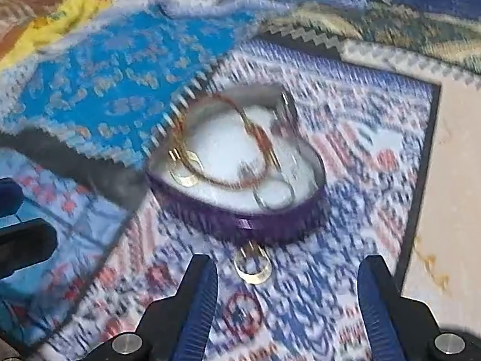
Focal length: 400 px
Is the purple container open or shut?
The purple container is open.
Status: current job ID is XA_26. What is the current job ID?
The current job ID is XA_26.
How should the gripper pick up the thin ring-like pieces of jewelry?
Gently, with a light pinch.
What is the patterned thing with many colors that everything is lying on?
It is a patchwork-style fabric with many different prints.
Distance of the small gold earring at [253, 267] from the lens?
Looks like 20.9 cm.
